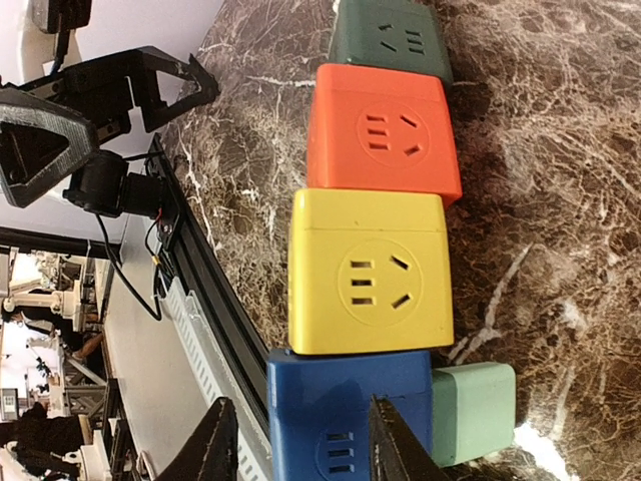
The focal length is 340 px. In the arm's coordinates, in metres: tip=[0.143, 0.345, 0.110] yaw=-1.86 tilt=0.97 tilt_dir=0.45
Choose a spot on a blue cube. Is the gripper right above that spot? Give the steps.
Blue cube: pixel (322, 395)
Spot straight below the gripper: (350, 404)
Gap right in the picture ≈ -0.007 m
Gap up in the picture ≈ 0.003 m
Picture right, in the arm's axes = (cos(yaw), sin(yaw)) = (cos(-1.86), sin(-1.86)) = (-0.285, -0.958)
Picture up, in the arm's axes = (-sin(yaw), cos(yaw)) = (0.958, -0.285)
Move = gap right × picture right + gap up × picture up = -0.007 × (-0.285, -0.958) + 0.003 × (0.958, -0.285) = (0.005, 0.006) m
New position = tip + move = (0.143, 0.345) + (0.005, 0.006) = (0.148, 0.351) m
Length of the move = √(0.005² + 0.006²) = 0.008 m
Lined up (within 0.02 m)? 0.008 < 0.02, so yes
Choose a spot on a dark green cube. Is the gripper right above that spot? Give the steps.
Dark green cube: pixel (393, 34)
Spot straight below the gripper: (350, 404)
Gap right in the picture ≈ 0.016 m
Gap up in the picture ≈ 0.160 m
Picture right, in the arm's axes = (cos(yaw), sin(yaw)) = (cos(-1.86), sin(-1.86)) = (-0.285, -0.958)
Picture up, in the arm's axes = (-sin(yaw), cos(yaw)) = (0.958, -0.285)
Move = gap right × picture right + gap up × picture up = 0.016 × (-0.285, -0.958) + 0.160 × (0.958, -0.285) = (0.149, -0.061) m
New position = tip + move = (0.143, 0.345) + (0.149, -0.061) = (0.292, 0.284) m
Length of the move = √(0.149² + (-0.061)²) = 0.161 m
Lined up (within 0.02 m)? 0.161 ≥ 0.02, so no
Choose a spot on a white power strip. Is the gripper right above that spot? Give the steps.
White power strip: pixel (214, 376)
Spot straight below the gripper: (350, 404)
Gap right in the picture ≈ -0.242 m
Gap up in the picture ≈ -0.035 m, ignoring height (the point only appears above the landing spot because of the viewpoint)
Picture right, in the arm's axes = (cos(yaw), sin(yaw)) = (cos(-1.86), sin(-1.86)) = (-0.285, -0.958)
Picture up, in the arm's axes = (-sin(yaw), cos(yaw)) = (0.958, -0.285)
Move = gap right × picture right + gap up × picture up = -0.242 × (-0.285, -0.958) + (-0.035) × (0.958, -0.285) = (0.035, 0.242) m
New position = tip + move = (0.143, 0.345) + (0.035, 0.242) = (0.178, 0.587) m
Length of the move = √(0.035² + 0.242²) = 0.245 m
Lined up (within 0.02 m)? 0.245 ≥ 0.02, so no
